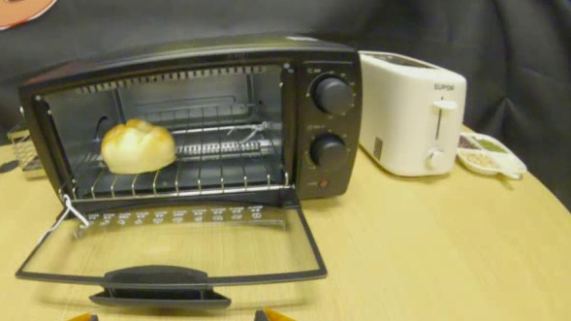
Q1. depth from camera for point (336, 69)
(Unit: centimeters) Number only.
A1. 27.2

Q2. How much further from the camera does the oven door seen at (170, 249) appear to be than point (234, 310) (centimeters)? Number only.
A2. 5.6

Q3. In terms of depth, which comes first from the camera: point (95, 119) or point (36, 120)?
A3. point (36, 120)

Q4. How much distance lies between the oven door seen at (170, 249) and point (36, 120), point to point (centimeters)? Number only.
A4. 20.1

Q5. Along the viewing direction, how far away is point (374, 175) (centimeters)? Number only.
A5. 42.2

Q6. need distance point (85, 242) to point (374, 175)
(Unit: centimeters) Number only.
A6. 37.2

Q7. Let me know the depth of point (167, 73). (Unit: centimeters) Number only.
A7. 24.3

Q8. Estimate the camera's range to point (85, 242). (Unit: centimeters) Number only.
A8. 25.6

